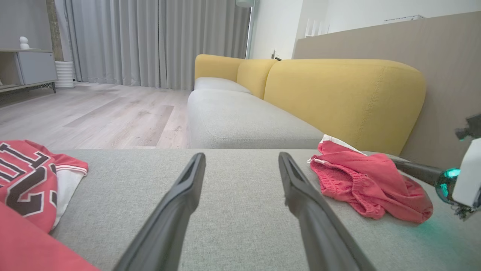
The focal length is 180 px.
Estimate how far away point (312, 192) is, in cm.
7.4
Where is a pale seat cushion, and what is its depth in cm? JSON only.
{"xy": [236, 121], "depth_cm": 75.1}
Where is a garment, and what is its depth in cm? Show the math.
Location: (361, 180)
Edges: (357, 211), (386, 156)
Size in pixels = sqrt((386 - 357)**2 + (211 - 156)**2) = 62 px
Real size ~ 9.9 cm
Distance from the camera = focal length * real size / size in pixels = 180 * 9.9 / 62 = 28.7 cm
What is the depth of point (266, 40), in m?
2.57
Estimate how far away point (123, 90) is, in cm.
285.0
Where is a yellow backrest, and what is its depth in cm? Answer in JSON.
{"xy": [356, 97], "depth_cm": 74.5}
